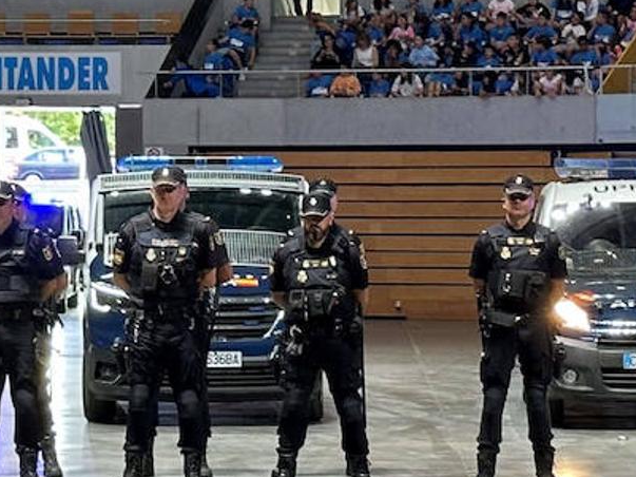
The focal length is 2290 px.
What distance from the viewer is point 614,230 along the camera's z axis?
19.3m

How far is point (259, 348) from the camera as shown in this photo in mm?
18436

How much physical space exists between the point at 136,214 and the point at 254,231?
1011 millimetres

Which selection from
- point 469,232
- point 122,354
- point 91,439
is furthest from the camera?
point 469,232

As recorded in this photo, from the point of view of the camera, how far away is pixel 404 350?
27.2m

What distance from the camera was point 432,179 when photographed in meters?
33.0

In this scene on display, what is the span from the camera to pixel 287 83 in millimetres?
34270

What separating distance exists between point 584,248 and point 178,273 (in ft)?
19.7

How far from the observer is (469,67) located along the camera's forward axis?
107 feet

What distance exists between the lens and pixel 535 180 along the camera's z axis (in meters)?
32.5

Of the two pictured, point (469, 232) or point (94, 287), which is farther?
point (469, 232)

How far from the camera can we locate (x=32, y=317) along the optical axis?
563 inches

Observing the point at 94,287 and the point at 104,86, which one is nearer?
the point at 94,287

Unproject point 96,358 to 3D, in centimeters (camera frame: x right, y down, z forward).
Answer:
(-176, 95, 1838)

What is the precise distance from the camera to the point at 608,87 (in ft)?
103

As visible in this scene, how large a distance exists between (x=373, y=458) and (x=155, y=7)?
67.5 feet

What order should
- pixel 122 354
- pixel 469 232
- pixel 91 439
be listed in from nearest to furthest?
pixel 122 354 < pixel 91 439 < pixel 469 232

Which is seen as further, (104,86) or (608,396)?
(104,86)

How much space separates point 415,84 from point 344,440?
1864 centimetres

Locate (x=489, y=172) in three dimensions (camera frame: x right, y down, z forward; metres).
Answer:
(2.46, -0.94, 32.70)

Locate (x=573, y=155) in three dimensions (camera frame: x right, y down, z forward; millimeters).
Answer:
(3599, -1166, 32214)

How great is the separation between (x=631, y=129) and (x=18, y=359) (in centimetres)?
1793

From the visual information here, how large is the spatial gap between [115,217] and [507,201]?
5996 mm
